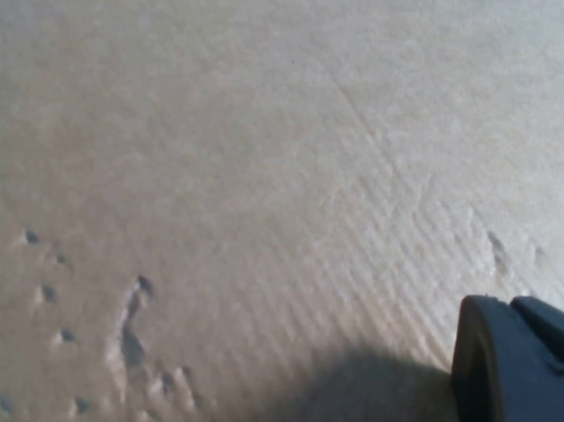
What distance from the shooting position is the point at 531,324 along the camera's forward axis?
0.325ft

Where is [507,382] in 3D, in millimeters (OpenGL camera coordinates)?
(29, -22, -74)

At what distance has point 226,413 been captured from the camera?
95 millimetres

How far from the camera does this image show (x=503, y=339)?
9.0cm

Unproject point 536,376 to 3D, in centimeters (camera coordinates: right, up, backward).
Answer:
(3.5, -2.3, -7.8)

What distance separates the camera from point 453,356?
11.4 centimetres

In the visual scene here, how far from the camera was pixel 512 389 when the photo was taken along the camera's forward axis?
0.072 meters

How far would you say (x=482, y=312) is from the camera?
10.1 centimetres

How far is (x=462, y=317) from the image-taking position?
0.109 metres

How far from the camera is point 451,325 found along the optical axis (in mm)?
120

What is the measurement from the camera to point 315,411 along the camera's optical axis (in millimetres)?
100
